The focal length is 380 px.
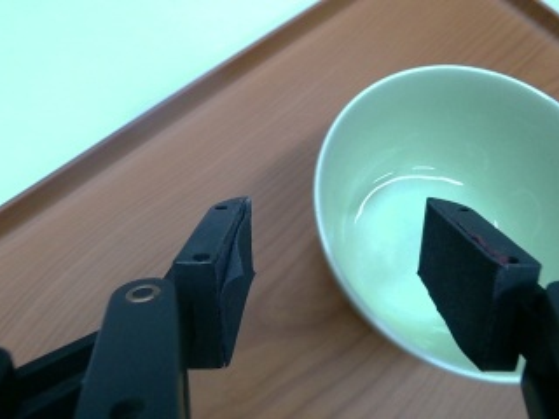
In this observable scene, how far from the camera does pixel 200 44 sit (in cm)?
23.2

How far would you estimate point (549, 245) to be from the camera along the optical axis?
0.528 feet

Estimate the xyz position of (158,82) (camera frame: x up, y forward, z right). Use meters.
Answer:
(0.072, 0.220, -0.069)

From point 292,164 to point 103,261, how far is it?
4.08 inches

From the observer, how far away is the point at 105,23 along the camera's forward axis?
233 millimetres

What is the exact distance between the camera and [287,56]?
230 mm

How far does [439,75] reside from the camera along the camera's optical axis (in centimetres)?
15.3

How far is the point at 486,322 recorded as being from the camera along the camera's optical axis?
0.074 meters

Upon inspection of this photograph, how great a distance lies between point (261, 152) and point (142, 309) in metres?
0.149

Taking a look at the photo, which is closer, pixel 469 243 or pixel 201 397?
pixel 469 243

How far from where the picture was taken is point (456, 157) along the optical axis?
0.604 ft

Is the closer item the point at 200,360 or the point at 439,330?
the point at 200,360

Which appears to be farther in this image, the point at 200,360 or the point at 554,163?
the point at 554,163

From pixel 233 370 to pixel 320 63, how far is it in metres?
0.178

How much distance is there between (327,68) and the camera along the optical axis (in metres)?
0.229

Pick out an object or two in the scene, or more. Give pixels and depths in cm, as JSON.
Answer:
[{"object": "pale green bowl", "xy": [488, 201], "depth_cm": 18.5}, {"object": "wooden tray", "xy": [103, 217], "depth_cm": 18.9}]

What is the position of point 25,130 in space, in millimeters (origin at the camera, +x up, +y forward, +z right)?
(42, 205, -133)

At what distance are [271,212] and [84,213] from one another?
0.297ft
